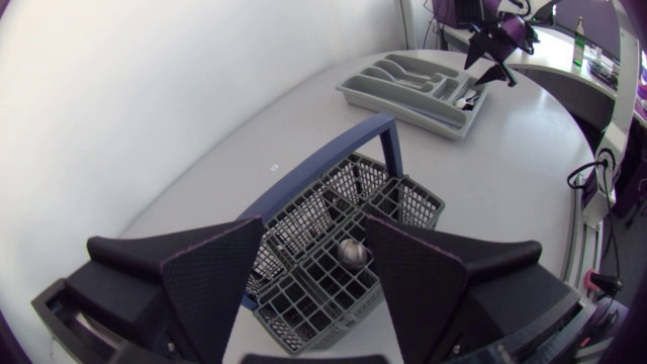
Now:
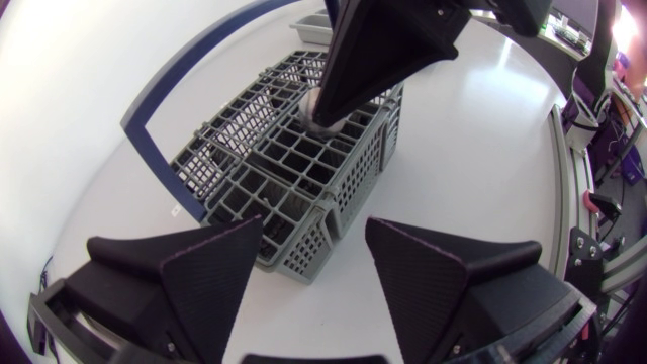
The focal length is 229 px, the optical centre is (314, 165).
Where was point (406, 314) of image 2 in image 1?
on the gripper
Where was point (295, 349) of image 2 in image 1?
out of view
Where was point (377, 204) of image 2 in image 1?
hidden
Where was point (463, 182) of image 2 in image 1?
hidden
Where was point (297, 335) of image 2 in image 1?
out of view
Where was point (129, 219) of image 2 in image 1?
hidden
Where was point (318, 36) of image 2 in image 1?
[363, 101]
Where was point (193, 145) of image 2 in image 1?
hidden
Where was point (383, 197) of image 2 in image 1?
hidden
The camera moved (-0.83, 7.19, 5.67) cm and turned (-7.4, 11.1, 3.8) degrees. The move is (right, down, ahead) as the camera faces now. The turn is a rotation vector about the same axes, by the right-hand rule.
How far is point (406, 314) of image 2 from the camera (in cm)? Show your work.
Match in image 1: it moves with the camera, so can't triangulate
Depth by eye: about 6.2 cm
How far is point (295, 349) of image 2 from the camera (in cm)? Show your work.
Match in image 1: out of view, so can't triangulate
Depth by eye: about 17.6 cm
